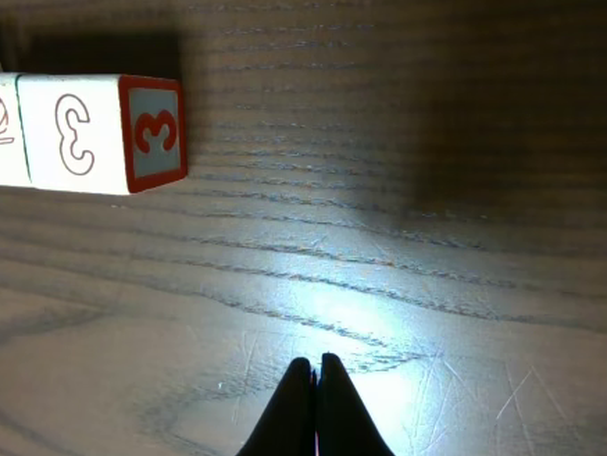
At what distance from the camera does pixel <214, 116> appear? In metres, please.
0.132
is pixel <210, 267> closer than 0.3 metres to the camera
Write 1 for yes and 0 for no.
1
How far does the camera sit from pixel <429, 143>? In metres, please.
0.118
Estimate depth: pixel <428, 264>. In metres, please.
0.126
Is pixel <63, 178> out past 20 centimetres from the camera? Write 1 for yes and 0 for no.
0
